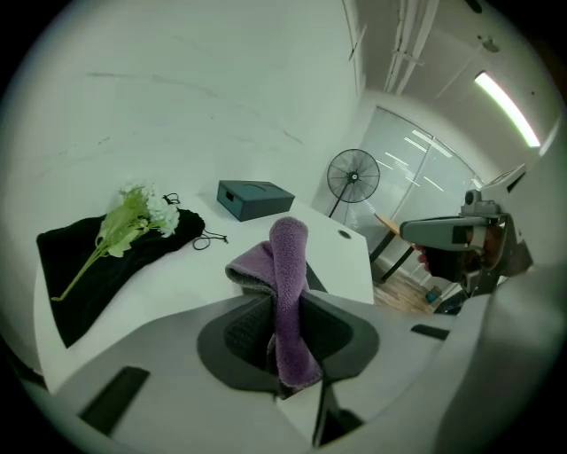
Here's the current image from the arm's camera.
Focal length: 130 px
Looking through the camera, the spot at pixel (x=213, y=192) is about 44.7 centimeters away.
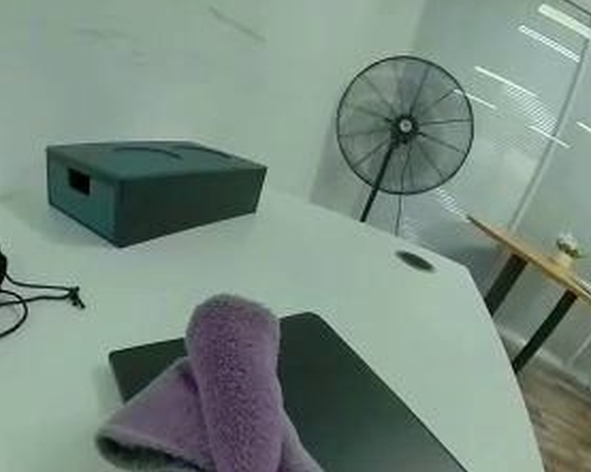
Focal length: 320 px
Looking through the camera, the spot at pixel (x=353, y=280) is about 36.1 centimeters away.
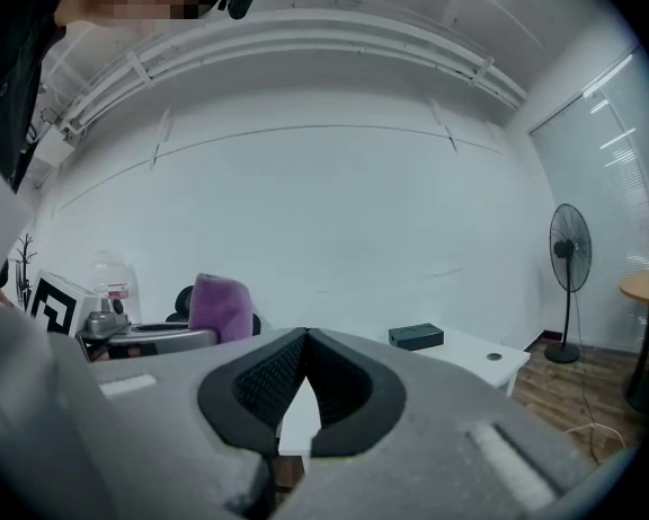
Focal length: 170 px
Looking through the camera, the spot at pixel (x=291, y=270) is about 89.9 centimeters away.
